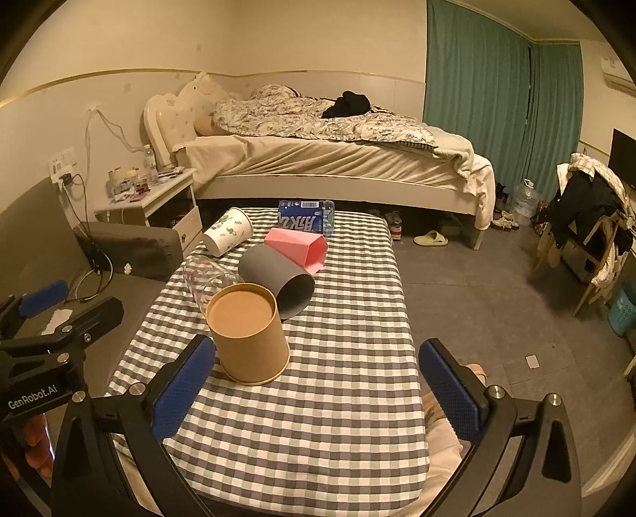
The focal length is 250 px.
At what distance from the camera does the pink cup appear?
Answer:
14.8 in.
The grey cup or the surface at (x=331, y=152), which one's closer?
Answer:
The grey cup.
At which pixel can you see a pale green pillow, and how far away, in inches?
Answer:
No pale green pillow in view.
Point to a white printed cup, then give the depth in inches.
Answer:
(x=227, y=231), 16.4 in
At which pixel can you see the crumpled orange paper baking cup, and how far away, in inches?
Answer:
Not visible.
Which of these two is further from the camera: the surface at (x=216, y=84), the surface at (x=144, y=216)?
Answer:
The surface at (x=216, y=84).
